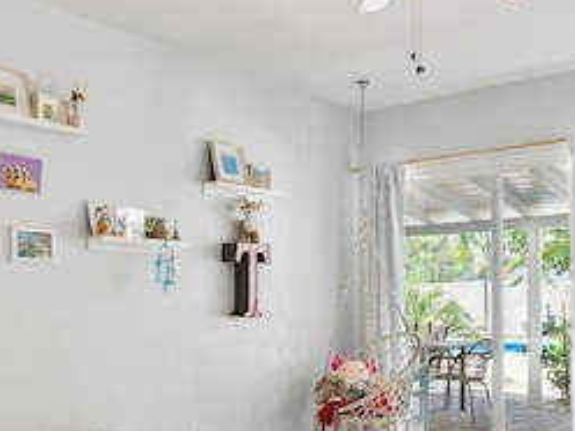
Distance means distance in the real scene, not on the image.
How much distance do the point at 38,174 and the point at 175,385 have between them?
4.66 ft

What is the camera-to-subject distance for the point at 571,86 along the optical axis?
15.3 feet

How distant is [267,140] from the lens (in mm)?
4907

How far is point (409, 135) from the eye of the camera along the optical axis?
18.0 feet

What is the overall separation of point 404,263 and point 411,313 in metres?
0.40

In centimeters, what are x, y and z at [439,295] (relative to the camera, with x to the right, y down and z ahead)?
(116, 62, 535)

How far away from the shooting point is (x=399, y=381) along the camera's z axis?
441 cm

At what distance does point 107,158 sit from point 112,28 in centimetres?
70

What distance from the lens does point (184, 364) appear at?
13.7 feet

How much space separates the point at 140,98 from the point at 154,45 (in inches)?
13.2

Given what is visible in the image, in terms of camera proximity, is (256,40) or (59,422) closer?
(59,422)

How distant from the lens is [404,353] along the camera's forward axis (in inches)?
206

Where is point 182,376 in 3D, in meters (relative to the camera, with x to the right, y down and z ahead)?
(-0.62, 0.97, 4.14)

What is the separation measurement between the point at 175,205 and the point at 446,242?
2.20 meters

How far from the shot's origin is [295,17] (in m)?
3.83

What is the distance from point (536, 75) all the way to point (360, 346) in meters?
2.31

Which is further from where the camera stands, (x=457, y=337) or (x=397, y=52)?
(x=457, y=337)

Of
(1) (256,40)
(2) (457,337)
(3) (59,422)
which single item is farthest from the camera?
(2) (457,337)

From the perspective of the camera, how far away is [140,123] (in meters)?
4.09

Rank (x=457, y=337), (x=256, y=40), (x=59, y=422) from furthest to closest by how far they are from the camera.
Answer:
(x=457, y=337) → (x=256, y=40) → (x=59, y=422)

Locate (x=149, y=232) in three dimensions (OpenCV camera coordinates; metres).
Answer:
(-0.77, 0.11, 4.00)

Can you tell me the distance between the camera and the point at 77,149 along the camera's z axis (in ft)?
12.3

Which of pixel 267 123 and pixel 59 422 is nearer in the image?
pixel 59 422
